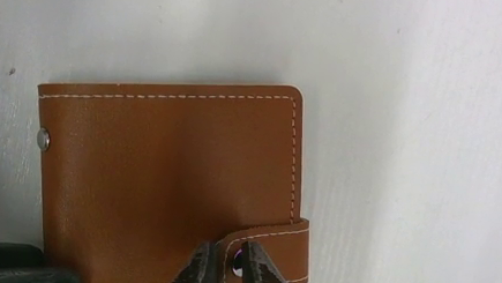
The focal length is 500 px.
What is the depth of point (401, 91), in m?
0.18
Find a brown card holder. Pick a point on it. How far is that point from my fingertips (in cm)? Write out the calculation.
Where the fingertips would meet: at (227, 251), depth ≈ 15.0 cm
Brown card holder: at (172, 157), depth ≈ 15.1 cm
Ahead = object depth − fingertip depth = 15.1 − 15.0 = 0.1 cm
Right of the fingertips ≈ -1.7 cm
Down from the fingertips ≈ -2.8 cm
Straight-line distance = √(ahead² + right² + down²) = √(0.1² + (-1.7)² + (-2.8)²) = 3.3 cm
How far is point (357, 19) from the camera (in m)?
0.17
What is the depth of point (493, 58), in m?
0.19
